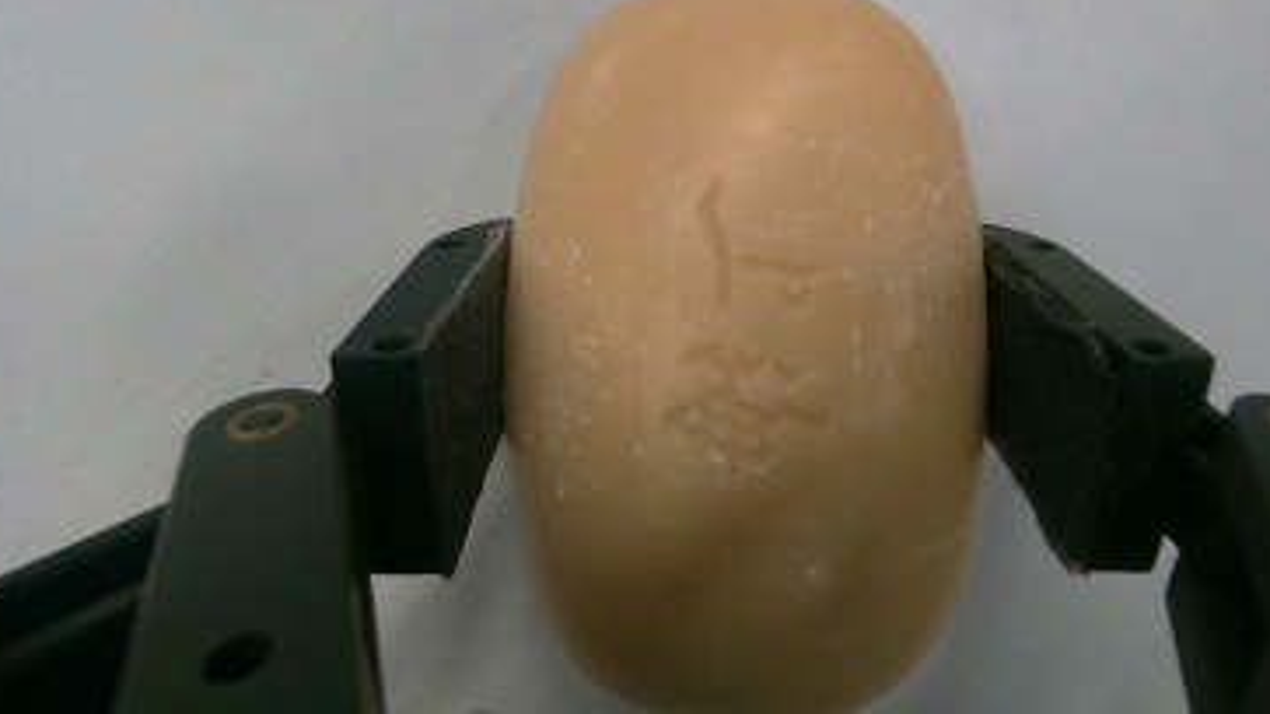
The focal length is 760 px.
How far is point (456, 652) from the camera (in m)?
0.109
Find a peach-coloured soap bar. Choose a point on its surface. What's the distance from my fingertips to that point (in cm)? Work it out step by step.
Where the fingertips would meet: at (723, 261), depth: about 10.8 cm
Peach-coloured soap bar: at (746, 327), depth: about 8.0 cm
Forward = object depth - fingertip depth = 8.0 - 10.8 = -2.8 cm
Right of the fingertips: about 0.1 cm
Down from the fingertips: about 0.8 cm
Distance = sqrt(forward^2 + right^2 + down^2) = sqrt((-2.8)^2 + 0.1^2 + 0.8^2) = 2.9 cm
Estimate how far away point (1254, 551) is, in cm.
6.1
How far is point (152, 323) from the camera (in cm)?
11.5
